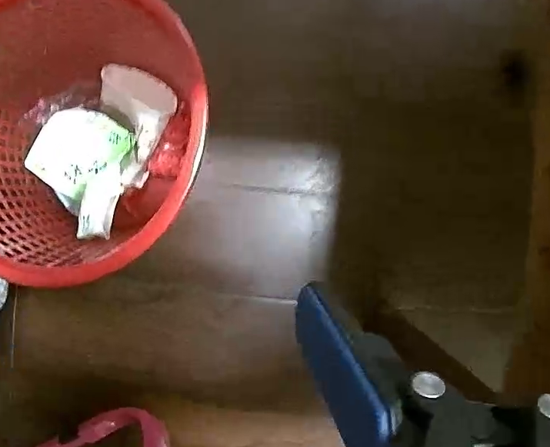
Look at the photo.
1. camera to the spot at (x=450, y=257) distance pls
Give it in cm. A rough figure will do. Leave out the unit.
47
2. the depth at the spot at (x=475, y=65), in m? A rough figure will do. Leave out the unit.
0.46
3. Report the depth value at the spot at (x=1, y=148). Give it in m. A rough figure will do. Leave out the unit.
0.34
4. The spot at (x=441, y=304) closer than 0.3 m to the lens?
no
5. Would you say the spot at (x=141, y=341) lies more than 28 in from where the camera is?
no
